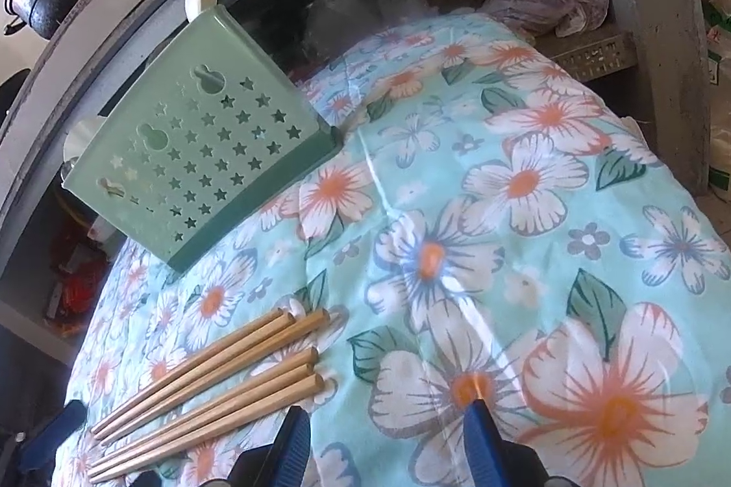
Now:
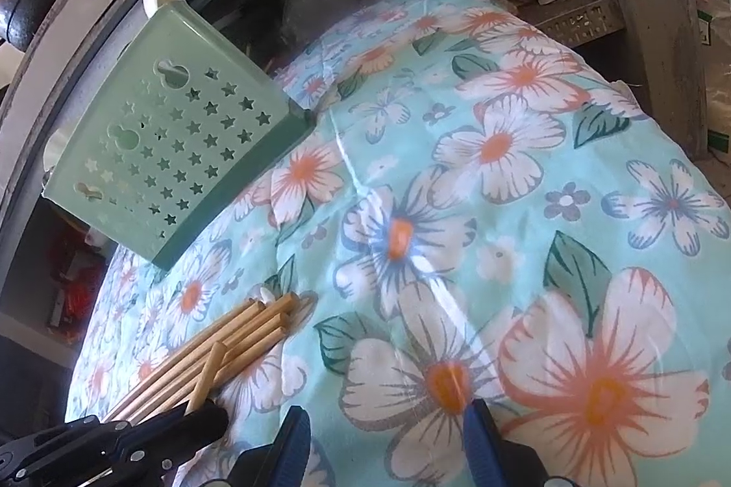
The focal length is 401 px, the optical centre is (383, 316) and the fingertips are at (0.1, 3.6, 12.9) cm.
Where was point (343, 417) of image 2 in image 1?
[372, 424]
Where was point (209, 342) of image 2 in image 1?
[233, 348]
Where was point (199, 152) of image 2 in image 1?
[227, 159]
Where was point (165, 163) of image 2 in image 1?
[192, 167]
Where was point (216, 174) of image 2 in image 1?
[241, 182]
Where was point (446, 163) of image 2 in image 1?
[475, 194]
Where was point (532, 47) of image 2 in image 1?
[557, 87]
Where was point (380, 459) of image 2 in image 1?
[405, 465]
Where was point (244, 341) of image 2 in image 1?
[272, 350]
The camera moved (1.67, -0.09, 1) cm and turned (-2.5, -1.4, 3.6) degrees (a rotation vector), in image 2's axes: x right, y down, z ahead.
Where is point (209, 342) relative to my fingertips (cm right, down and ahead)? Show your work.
In image 1: (233, 348)
Lens distortion: too large to triangulate
Depth by eye ≈ 19.7 cm
Right of the camera ≈ -9.2 cm
Down from the camera ≈ 1.4 cm
From the fingertips = (right, down, depth) - fingertips = (-9.2, 1.4, 19.7) - (0.1, 3.6, 12.9) = (-9.3, -2.2, 6.8) cm
Would the fingertips close on that exact spot? no
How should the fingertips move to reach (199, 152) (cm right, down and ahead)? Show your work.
In image 1: (227, 159)
Lens distortion: too large to triangulate
Depth by eye ≈ 24.6 cm
Right of the camera ≈ -13.1 cm
Down from the camera ≈ -11.7 cm
From the fingertips = (right, down, depth) - fingertips = (-13.1, -11.7, 24.6) - (0.1, 3.6, 12.9) = (-13.2, -15.3, 11.7) cm
Would the fingertips close on that exact spot? no
